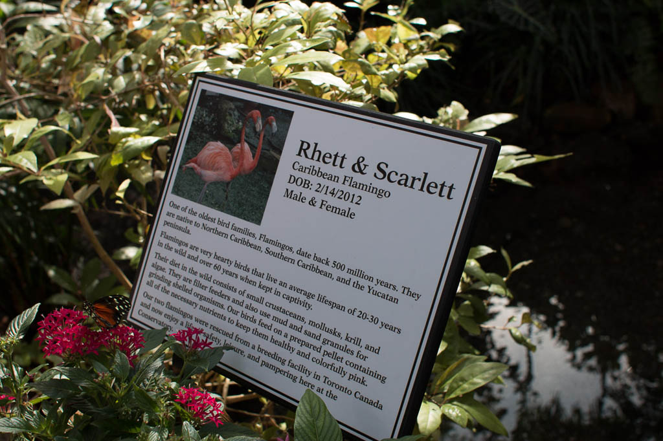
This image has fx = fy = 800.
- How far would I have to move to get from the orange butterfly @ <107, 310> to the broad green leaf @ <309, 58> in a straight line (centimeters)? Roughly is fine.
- 34 centimeters
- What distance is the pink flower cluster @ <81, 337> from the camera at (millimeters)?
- 750 millimeters
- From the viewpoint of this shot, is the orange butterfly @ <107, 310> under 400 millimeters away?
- No
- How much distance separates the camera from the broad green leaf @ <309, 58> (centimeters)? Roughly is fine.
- 88 centimeters
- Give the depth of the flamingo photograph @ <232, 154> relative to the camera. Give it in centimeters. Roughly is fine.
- 88 centimeters
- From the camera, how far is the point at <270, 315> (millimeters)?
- 839 millimeters
